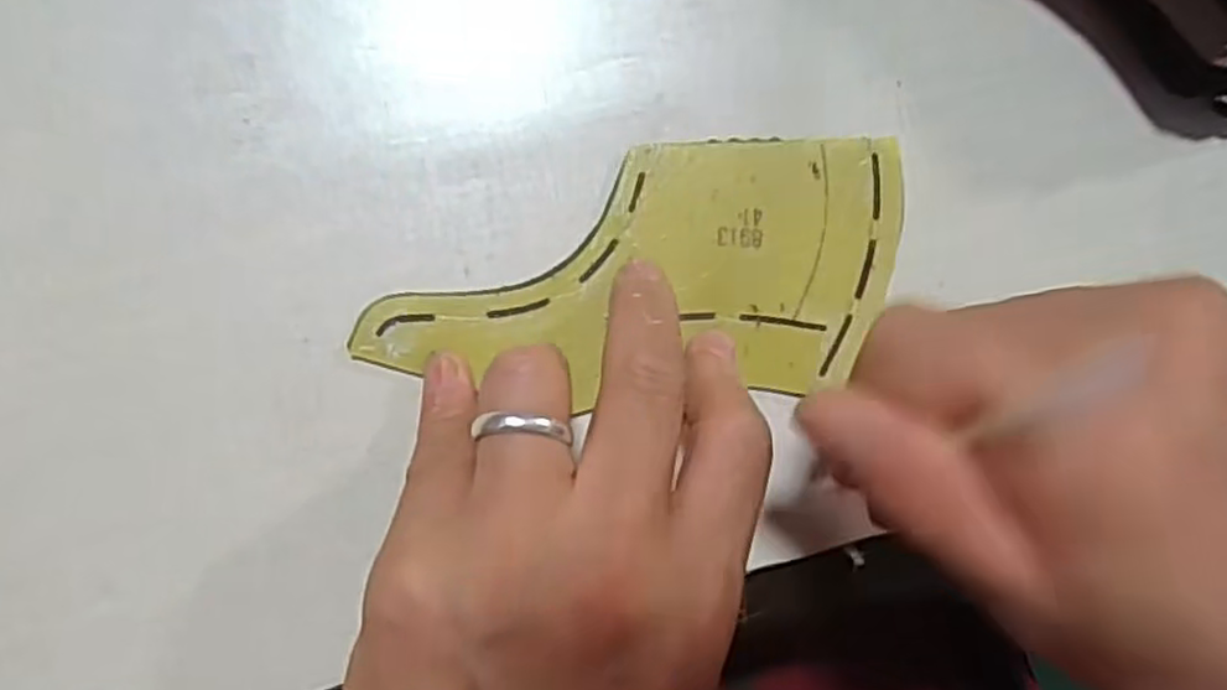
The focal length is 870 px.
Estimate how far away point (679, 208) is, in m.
0.238
